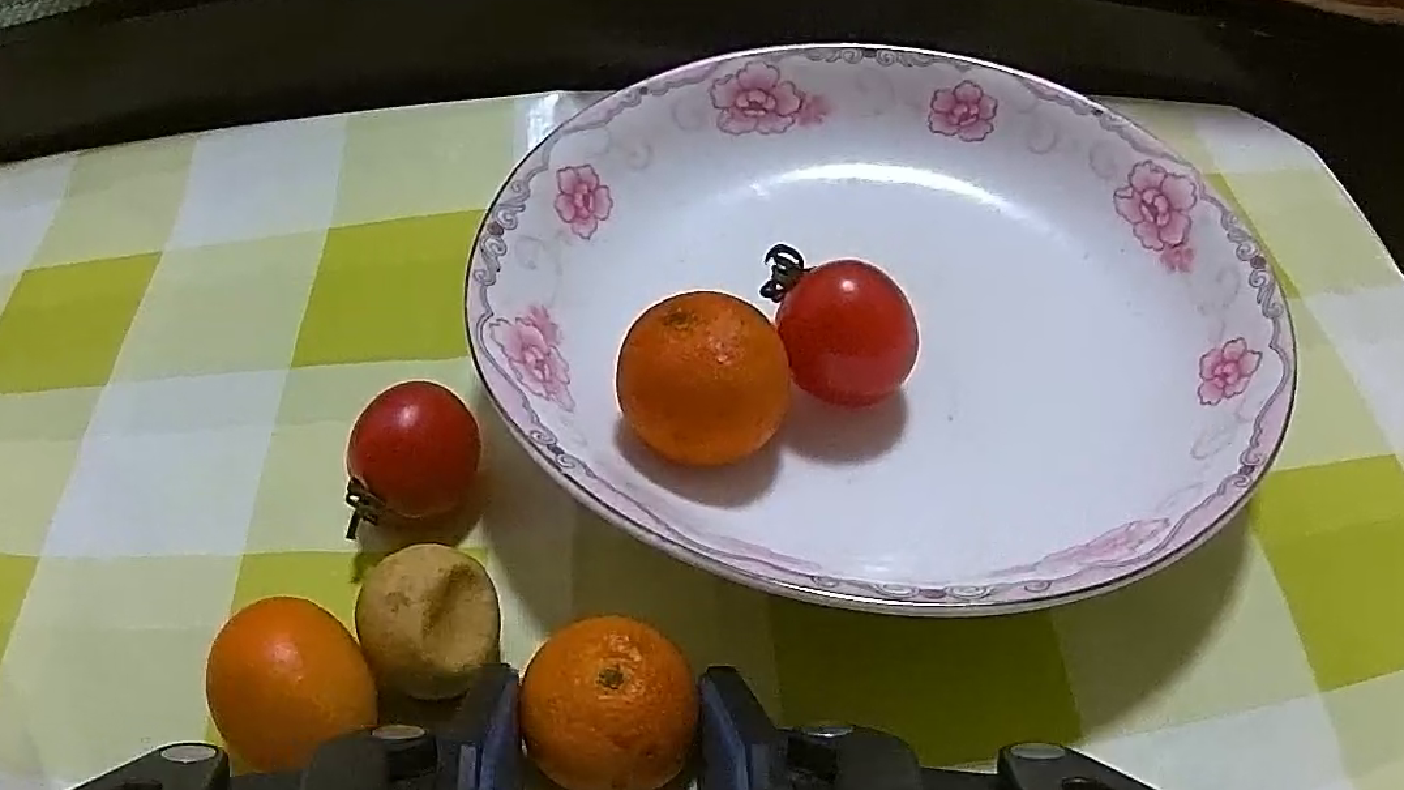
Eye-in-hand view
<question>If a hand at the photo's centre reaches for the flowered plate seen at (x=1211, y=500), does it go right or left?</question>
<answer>Right</answer>
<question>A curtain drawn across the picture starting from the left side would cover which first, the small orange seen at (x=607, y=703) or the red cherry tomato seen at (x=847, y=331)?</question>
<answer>The small orange</answer>
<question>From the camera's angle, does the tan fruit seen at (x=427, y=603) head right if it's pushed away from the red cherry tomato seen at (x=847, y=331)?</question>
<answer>No</answer>
